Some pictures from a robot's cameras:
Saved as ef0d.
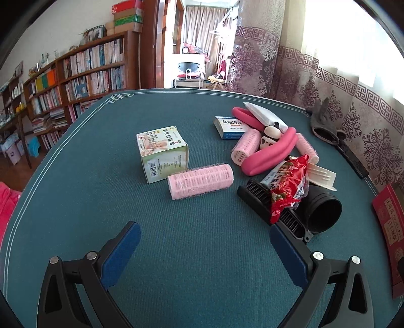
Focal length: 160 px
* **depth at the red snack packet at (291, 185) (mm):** 145
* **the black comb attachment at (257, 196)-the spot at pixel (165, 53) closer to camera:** black comb attachment at (257, 196)
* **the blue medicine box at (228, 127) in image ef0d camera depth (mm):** 246
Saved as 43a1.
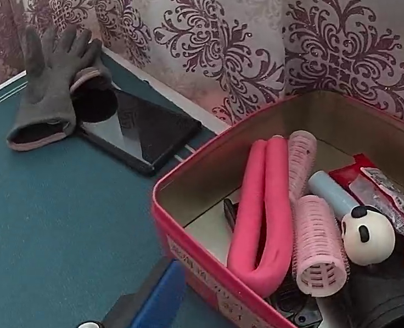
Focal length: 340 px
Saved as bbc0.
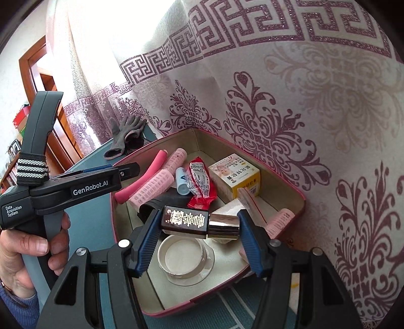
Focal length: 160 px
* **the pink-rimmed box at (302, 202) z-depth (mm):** 123
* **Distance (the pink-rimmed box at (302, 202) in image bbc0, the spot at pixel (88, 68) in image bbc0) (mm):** 842
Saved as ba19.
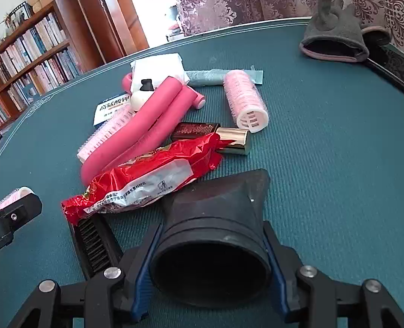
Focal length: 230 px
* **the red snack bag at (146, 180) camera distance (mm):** 130
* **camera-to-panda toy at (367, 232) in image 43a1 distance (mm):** 155
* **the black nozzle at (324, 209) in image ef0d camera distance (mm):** 144
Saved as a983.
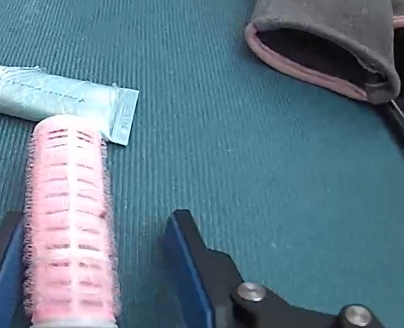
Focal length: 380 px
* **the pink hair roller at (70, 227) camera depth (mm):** 101
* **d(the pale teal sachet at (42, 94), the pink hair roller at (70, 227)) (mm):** 68
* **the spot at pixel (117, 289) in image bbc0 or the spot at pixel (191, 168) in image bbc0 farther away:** spot at pixel (191, 168) in image bbc0
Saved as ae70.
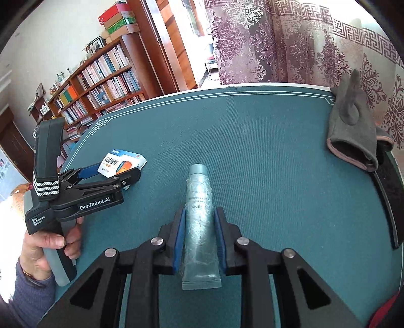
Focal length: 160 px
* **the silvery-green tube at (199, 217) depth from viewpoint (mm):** 111
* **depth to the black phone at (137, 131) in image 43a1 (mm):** 325
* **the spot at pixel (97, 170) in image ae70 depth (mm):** 217
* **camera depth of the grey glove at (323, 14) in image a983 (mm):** 185
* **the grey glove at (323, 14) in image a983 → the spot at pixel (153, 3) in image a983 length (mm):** 100
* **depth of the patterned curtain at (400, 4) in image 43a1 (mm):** 168
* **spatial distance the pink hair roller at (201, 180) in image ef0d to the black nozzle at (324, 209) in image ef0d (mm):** 154
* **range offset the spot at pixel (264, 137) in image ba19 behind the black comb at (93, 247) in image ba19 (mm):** 44
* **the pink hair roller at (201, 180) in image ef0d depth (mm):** 161
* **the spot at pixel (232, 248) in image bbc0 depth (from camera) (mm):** 156
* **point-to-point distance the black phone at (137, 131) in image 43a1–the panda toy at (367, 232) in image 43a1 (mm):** 235
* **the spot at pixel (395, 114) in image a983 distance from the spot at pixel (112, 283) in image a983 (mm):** 167
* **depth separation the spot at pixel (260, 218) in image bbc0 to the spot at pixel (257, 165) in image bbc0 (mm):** 28
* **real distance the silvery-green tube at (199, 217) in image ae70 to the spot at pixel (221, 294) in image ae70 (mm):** 79
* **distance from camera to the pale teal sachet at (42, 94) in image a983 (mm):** 141
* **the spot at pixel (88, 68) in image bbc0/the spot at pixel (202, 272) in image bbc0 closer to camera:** spot at pixel (202, 272) in image bbc0
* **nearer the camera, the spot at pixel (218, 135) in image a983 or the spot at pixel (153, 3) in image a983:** spot at pixel (218, 135) in image a983
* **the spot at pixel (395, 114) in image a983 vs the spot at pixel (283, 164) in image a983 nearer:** spot at pixel (283, 164) in image a983
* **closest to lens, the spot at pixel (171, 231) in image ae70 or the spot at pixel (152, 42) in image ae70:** spot at pixel (171, 231) in image ae70
